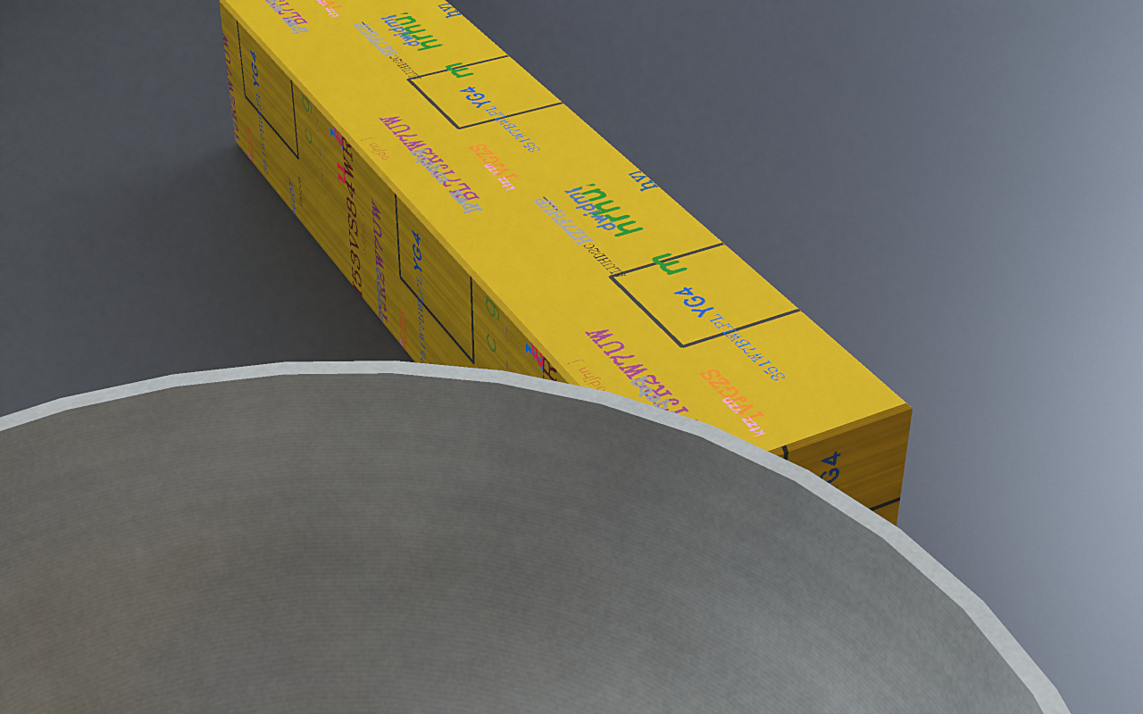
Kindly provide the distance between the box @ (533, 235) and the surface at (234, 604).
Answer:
Around 10 cm.
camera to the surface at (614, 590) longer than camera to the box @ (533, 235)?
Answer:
no
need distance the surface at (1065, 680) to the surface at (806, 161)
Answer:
Roughly 17 cm in a straight line.
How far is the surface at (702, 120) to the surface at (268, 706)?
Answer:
Around 22 cm.
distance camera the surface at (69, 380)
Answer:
About 36 cm.
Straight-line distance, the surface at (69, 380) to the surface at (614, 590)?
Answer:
It's about 15 cm.
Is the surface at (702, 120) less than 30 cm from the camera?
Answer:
no
